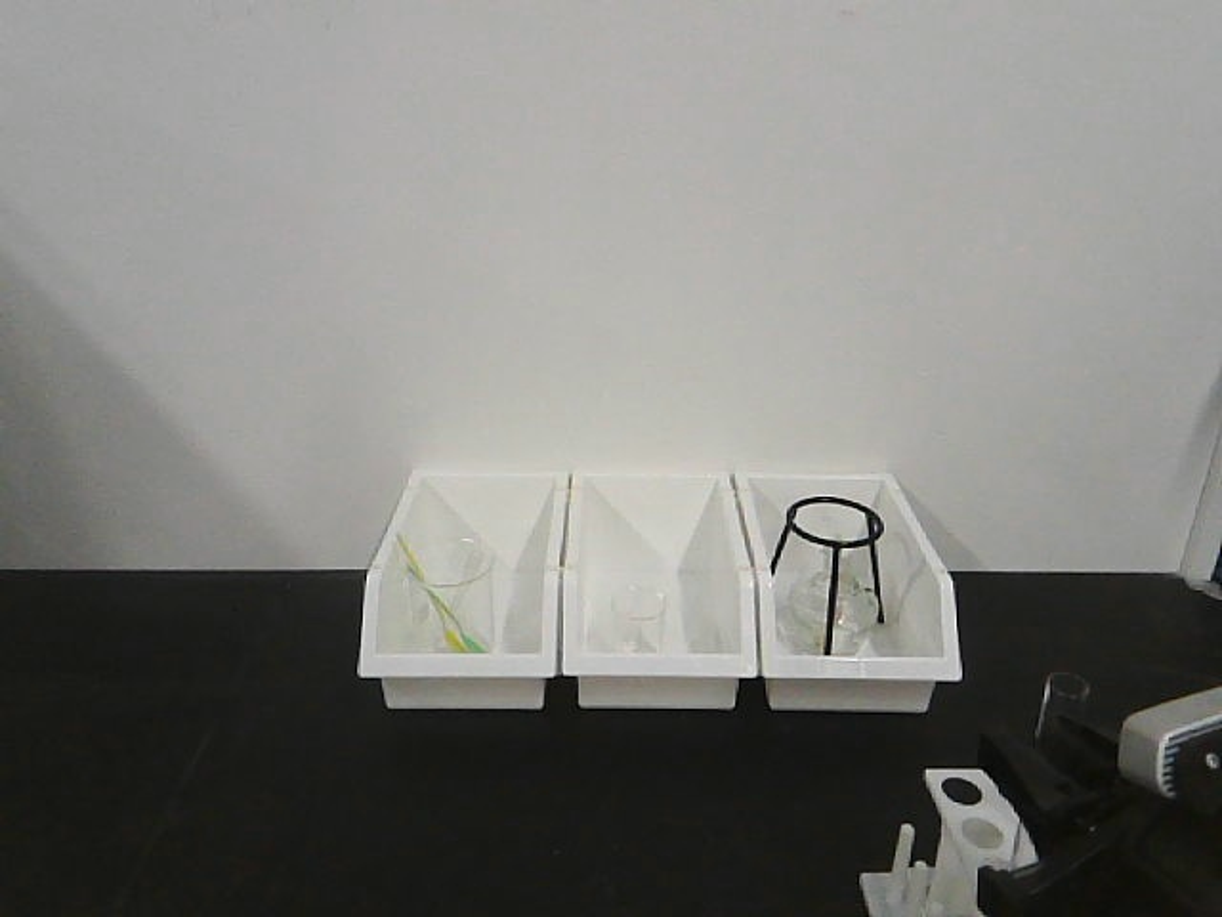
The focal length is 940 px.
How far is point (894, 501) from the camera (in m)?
0.896
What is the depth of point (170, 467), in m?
0.926
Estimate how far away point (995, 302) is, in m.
0.858
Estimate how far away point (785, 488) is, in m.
0.909
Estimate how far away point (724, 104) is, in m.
0.784
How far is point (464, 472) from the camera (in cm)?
92.0
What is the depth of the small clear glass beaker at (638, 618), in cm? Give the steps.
Endpoints: (610, 618), (665, 618)
Real size ≈ 5.4 cm
Apparent size = 665 − 610 = 55 px
Distance from the camera = focal length × real size / apparent size = 940 × 5.4 / 55 = 92.3 cm
